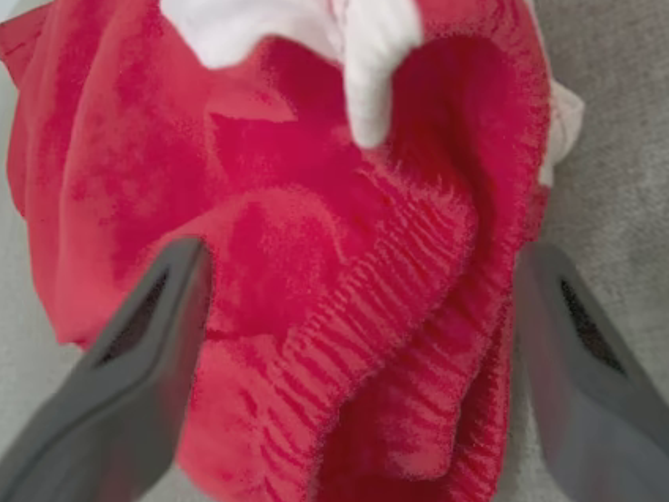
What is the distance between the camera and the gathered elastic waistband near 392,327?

~12.2cm

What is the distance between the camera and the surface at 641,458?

~7.5cm

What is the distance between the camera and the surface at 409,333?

~12.3cm

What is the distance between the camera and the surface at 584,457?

~8.2cm

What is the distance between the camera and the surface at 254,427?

~14.4cm

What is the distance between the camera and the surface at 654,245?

~12.4cm

